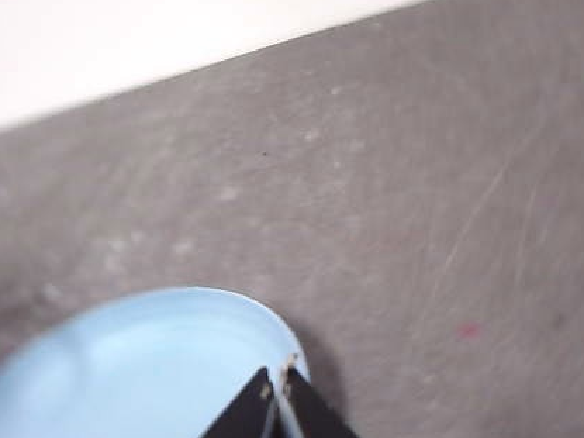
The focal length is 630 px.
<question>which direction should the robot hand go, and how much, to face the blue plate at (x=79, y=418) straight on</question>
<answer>left: 10.2 centimetres and down: 12.3 centimetres</answer>
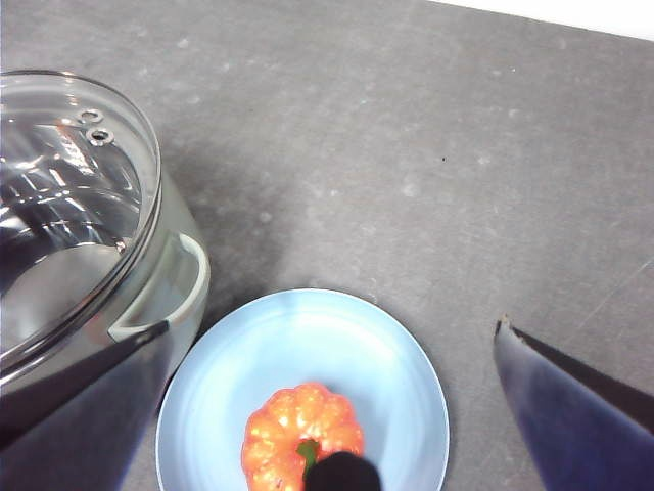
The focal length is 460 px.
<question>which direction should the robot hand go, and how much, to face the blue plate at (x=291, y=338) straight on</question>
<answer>left: 3.5 centimetres and down: 13.3 centimetres</answer>
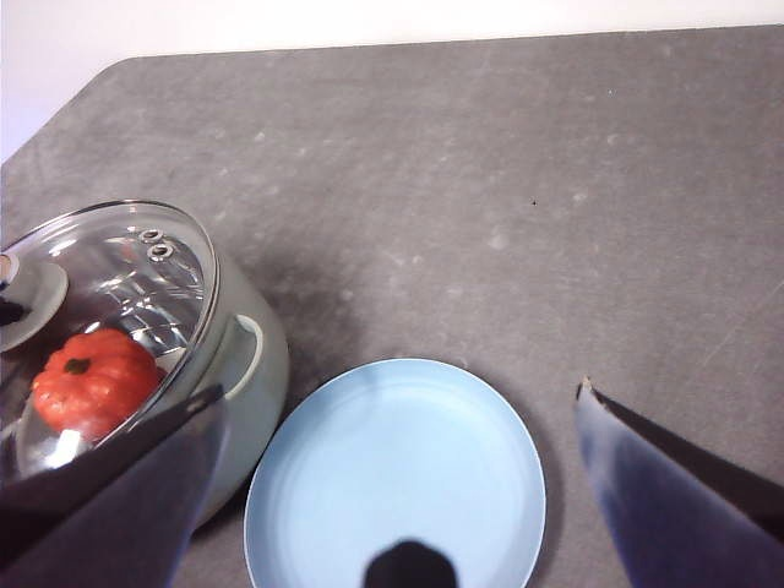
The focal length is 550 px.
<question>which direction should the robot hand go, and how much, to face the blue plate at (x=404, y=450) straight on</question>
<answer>right: 0.3 centimetres and down: 17.8 centimetres</answer>
